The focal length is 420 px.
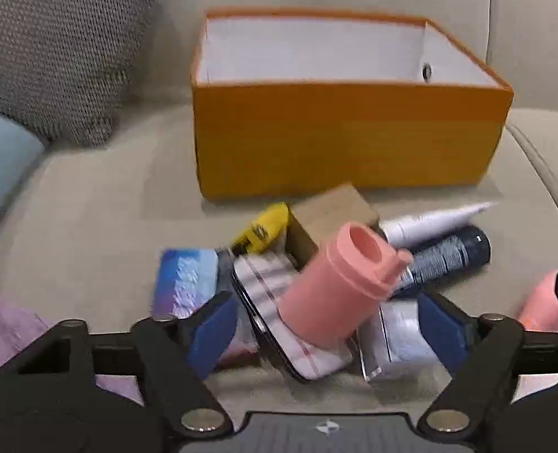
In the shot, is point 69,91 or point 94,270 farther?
point 69,91

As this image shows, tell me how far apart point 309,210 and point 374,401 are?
0.132m

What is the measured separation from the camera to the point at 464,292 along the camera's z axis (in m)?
0.307

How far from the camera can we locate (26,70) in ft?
1.162

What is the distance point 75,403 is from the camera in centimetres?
6.4

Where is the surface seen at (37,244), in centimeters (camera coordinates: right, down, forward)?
(-20.8, 1.8, 32.0)

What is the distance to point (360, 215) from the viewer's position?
0.277 metres

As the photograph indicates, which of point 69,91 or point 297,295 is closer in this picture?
point 297,295

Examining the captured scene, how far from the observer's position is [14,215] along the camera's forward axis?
341 mm

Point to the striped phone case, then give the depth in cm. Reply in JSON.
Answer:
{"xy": [313, 358], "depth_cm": 24.1}

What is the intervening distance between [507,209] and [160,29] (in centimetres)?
42.4

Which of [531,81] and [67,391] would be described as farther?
[531,81]

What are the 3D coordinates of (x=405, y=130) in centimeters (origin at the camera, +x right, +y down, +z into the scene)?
(9.7, -7.4, 31.3)

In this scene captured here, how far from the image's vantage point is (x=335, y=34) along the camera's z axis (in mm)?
432

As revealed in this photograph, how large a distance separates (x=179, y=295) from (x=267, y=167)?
125mm

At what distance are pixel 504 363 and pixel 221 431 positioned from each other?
0.056 m

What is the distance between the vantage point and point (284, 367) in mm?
259

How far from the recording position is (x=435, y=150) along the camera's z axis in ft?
1.092
